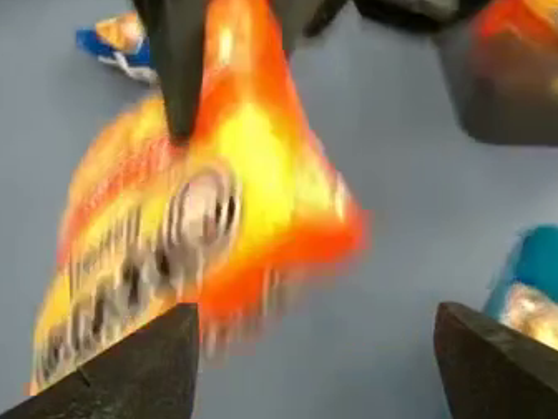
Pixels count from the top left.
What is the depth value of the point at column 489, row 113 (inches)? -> roughly 14.4in
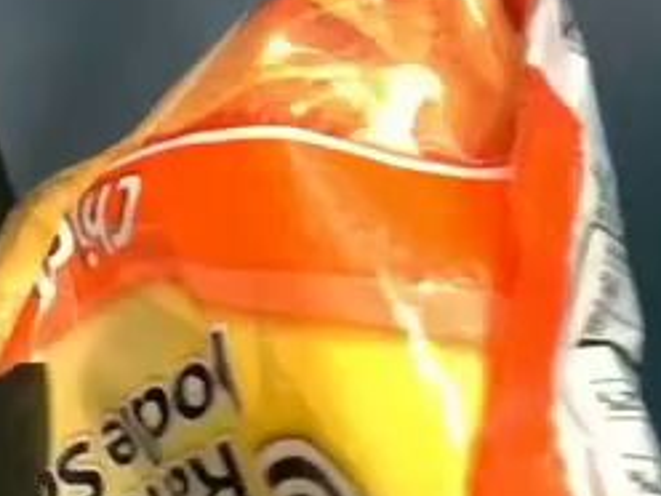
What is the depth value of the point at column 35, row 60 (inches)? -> roughly 7.6in
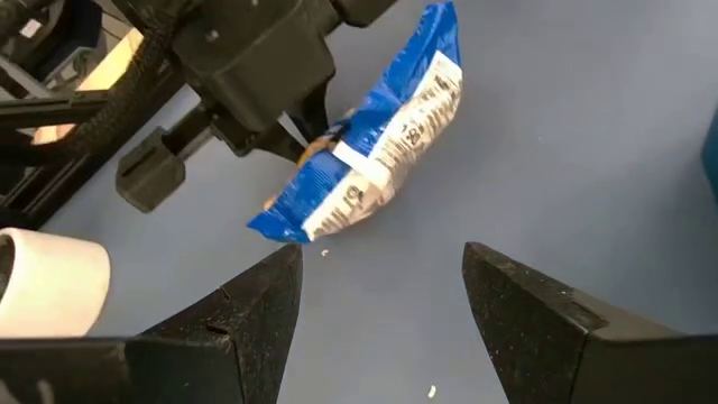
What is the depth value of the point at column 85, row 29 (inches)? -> roughly 54.9in
